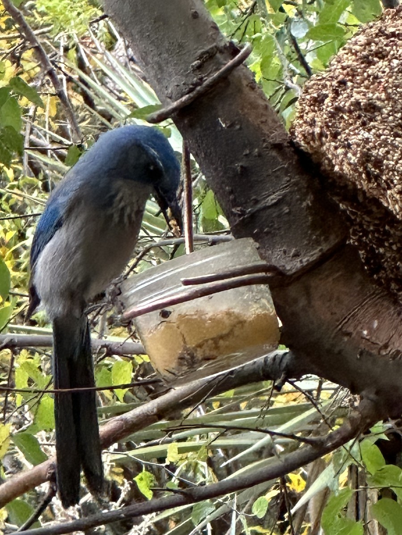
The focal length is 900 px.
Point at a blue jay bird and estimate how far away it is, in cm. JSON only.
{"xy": [85, 272], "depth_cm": 62.4}
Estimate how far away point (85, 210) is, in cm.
60.8
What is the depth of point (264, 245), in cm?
41.2
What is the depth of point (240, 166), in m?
0.413
